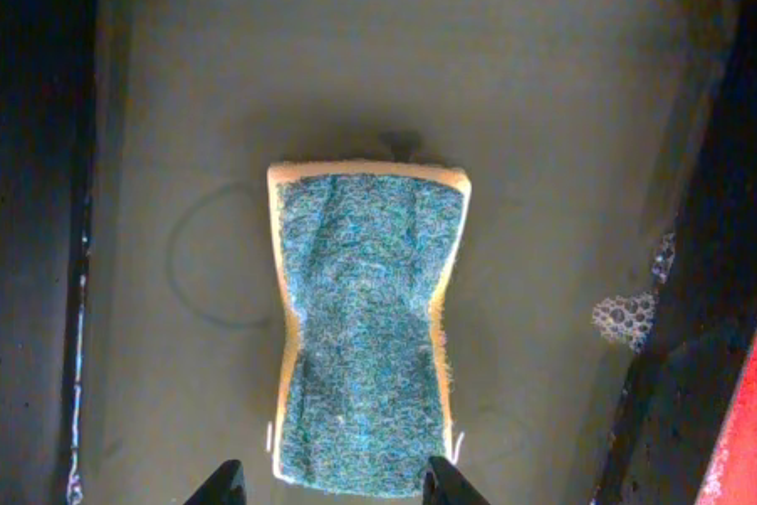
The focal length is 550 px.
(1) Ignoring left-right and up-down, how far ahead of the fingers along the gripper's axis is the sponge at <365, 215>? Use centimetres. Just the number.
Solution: 6.4
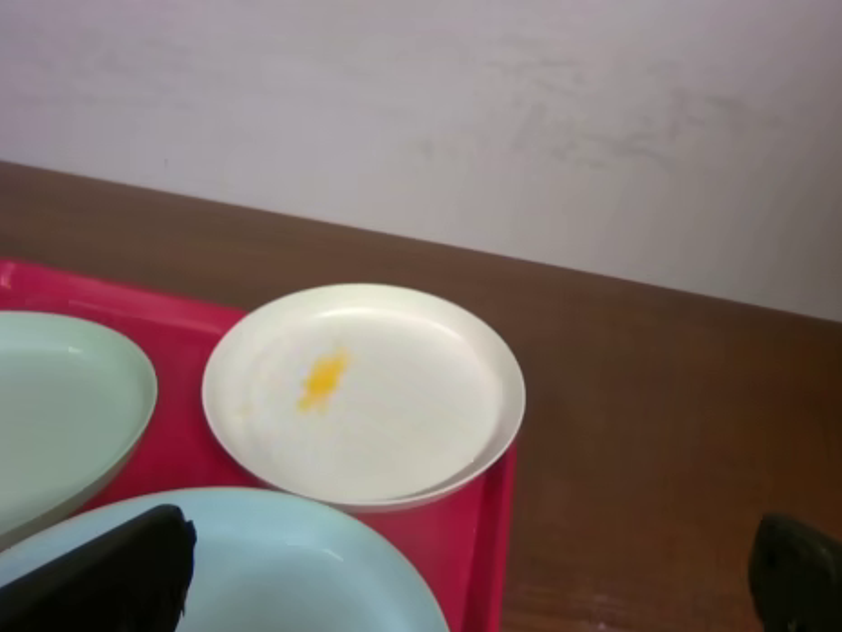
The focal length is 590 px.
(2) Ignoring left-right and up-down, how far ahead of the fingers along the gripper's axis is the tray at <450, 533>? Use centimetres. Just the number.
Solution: 15.2
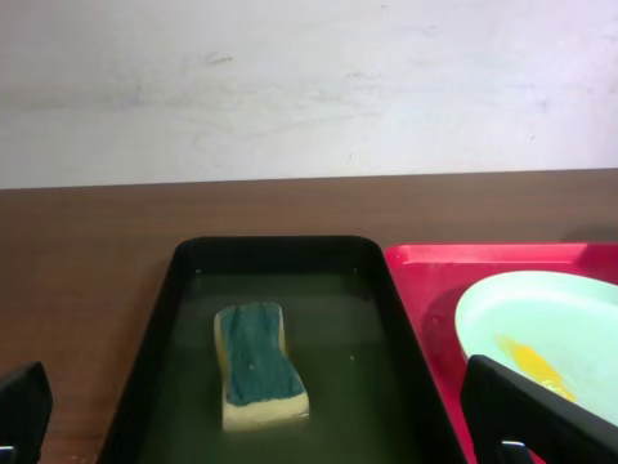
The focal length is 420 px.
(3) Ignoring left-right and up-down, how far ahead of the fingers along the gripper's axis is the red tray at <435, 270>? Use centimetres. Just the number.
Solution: 28.4
